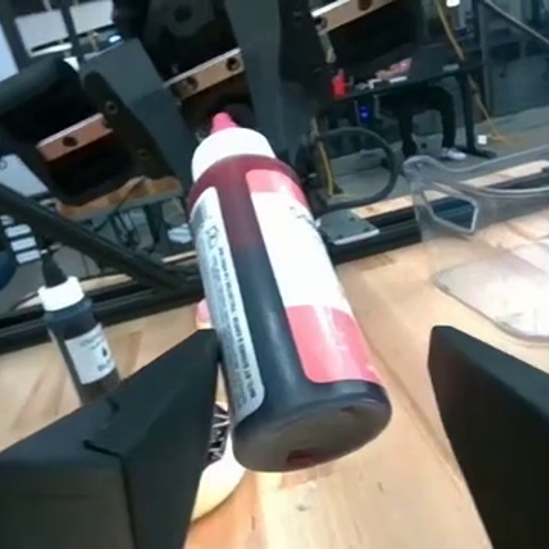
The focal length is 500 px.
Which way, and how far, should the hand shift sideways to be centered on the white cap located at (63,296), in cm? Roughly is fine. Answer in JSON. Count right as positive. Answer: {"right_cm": -17}
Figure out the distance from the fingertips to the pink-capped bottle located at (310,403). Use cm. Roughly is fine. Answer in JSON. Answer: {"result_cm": 2}
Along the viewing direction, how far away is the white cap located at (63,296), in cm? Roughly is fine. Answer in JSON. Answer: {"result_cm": 34}
